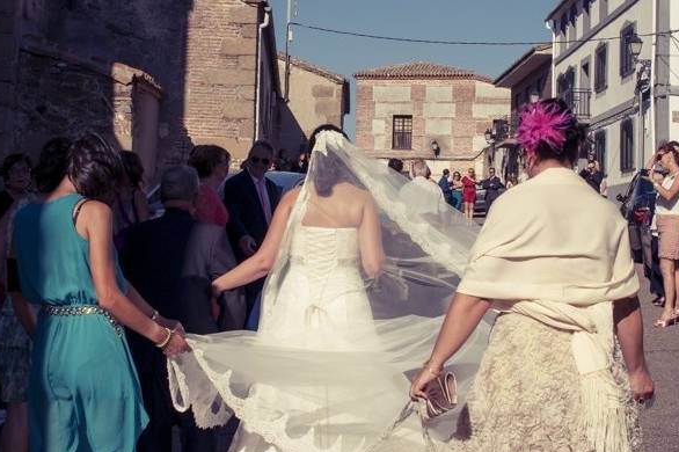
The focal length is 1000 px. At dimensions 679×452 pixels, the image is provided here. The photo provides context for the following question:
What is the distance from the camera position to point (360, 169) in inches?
196

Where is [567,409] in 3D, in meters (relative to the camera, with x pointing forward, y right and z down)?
(3.35, 0.76, 0.62)

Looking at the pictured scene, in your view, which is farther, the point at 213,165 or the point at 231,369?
the point at 213,165

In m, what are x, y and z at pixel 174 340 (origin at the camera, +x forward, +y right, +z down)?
(4.31, -0.71, 0.49)

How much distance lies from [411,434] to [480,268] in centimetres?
110

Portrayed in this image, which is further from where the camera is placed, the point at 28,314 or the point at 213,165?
the point at 213,165

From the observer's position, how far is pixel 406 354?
4492 mm

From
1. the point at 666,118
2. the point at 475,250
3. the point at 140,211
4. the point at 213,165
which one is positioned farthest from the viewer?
the point at 666,118

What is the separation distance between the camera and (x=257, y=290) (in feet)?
25.3

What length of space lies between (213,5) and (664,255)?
1400 cm

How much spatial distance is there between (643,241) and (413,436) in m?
10.5

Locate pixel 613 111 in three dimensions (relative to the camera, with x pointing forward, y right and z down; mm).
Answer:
(34928, 9546, -3975)

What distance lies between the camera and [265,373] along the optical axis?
14.5ft

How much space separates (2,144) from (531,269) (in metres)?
15.8

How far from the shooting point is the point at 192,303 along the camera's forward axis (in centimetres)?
485

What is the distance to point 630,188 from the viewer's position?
56.3 feet

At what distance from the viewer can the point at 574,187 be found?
137 inches

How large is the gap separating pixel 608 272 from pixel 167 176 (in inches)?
96.8

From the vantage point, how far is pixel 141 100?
19.5 meters

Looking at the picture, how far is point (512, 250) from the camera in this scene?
134 inches

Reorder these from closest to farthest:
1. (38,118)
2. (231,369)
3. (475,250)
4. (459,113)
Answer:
(475,250)
(231,369)
(38,118)
(459,113)

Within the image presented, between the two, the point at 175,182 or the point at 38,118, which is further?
the point at 38,118

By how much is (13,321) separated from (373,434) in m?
2.00
